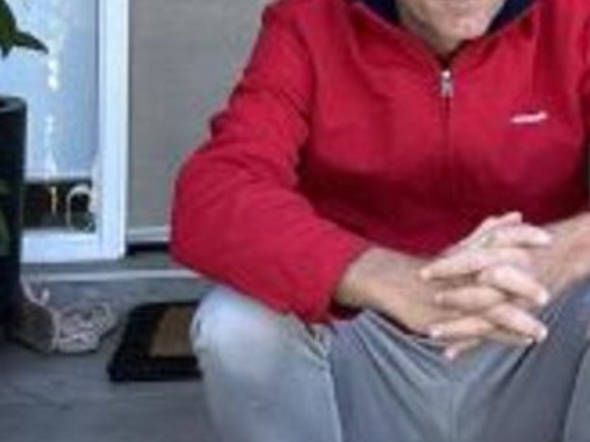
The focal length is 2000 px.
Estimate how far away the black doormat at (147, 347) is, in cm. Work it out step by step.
Edge pixels: (106, 369), (199, 369)
Physical size: about 14.7 cm
Apparent size = 199 - 106 = 93 px
Depth = focal length * physical size / apparent size = 2000 * 14.7 / 93 = 316.1 cm
